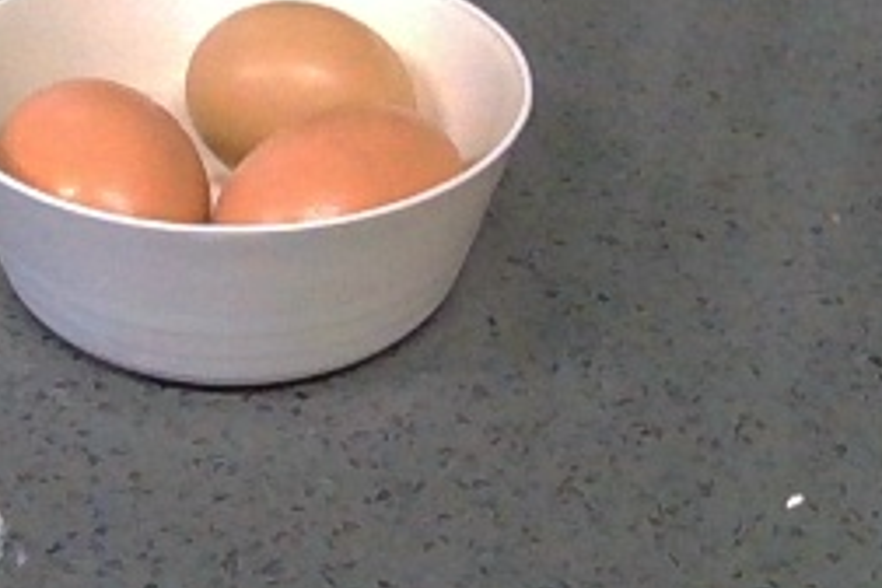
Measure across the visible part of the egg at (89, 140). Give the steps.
Physical size ≈ 4.1 cm
Endpoints: (13, 115), (209, 180)
Apparent size = √((209 - 13)² + (180 - 115)²) = 206 px
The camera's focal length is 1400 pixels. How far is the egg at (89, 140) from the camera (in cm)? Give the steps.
Depth = focal length · physical size / apparent size = 1400 · 4.1 / 206 = 27.9 cm
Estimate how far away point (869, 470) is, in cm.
25.4
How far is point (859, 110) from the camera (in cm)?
37.2
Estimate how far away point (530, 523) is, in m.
0.241
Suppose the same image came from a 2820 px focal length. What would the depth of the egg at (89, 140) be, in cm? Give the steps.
Depth = focal length · physical size / apparent size = 2820 · 4.1 / 206 = 56.1 cm
